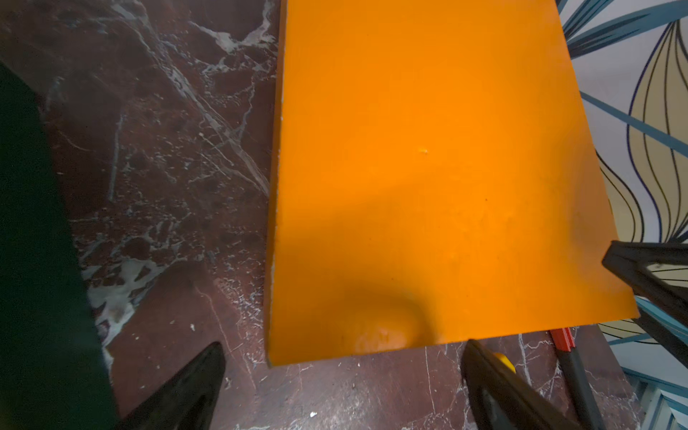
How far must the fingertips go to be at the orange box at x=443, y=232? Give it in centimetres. About 7.1 cm
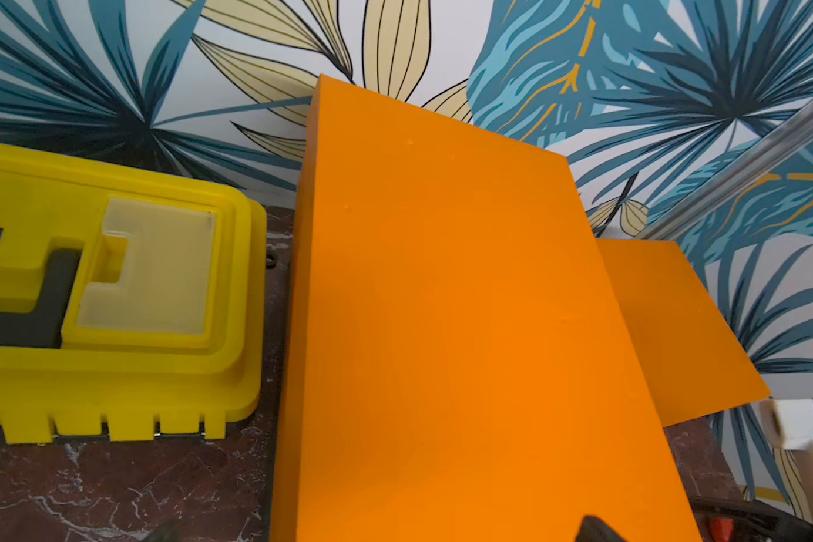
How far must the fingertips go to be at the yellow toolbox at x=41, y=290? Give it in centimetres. About 24.7 cm
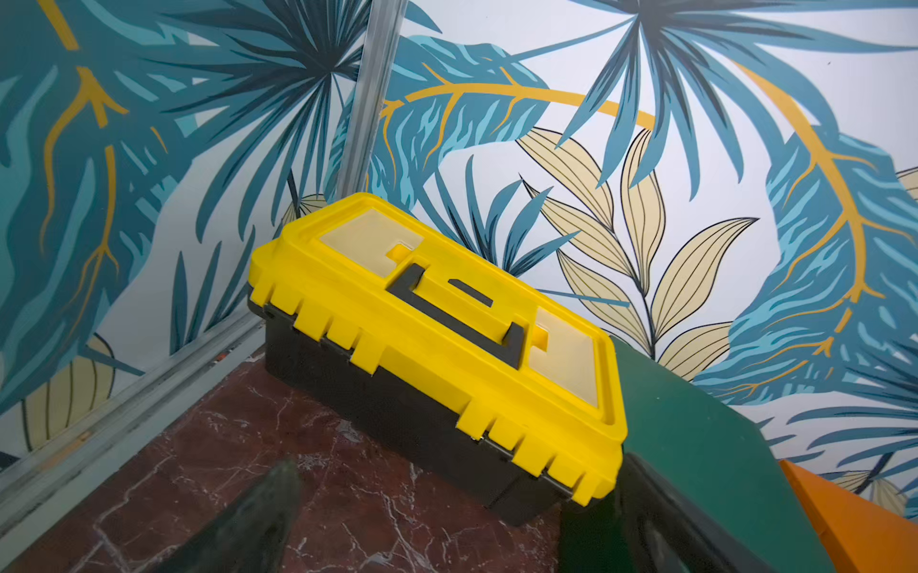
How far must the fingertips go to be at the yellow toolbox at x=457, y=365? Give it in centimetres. About 16.8 cm
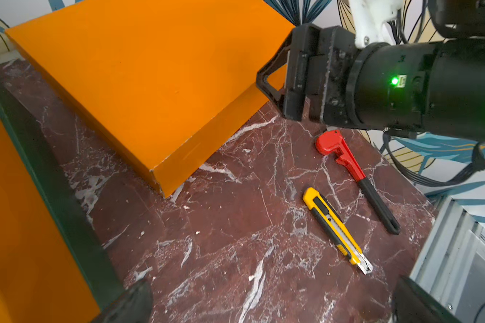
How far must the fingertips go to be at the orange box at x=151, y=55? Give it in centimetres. About 33.6 cm
